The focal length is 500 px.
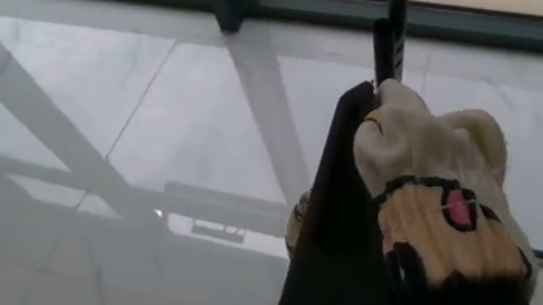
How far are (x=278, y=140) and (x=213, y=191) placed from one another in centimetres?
17.8

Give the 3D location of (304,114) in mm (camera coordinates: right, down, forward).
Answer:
(80, -88, 1157)

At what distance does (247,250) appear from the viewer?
1.037 meters

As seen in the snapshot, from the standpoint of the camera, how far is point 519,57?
112.7 cm

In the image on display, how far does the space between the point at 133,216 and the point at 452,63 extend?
79.5 centimetres

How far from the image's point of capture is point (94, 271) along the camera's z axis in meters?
1.063

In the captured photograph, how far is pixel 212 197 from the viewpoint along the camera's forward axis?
43.24 inches

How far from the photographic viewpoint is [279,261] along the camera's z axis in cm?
102.4

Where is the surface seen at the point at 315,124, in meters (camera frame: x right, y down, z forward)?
(0.103, -0.066, 1.143)

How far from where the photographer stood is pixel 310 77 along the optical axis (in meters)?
1.199

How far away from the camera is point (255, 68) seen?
4.062 feet

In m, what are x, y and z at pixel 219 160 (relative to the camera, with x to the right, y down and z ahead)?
(-0.108, 0.016, 1.136)

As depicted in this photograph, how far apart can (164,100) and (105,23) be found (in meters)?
0.325

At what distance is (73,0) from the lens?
1443 mm

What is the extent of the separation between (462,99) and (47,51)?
1.055 m

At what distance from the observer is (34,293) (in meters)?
1.059

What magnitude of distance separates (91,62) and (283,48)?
486 mm

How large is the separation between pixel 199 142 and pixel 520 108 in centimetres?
72.6
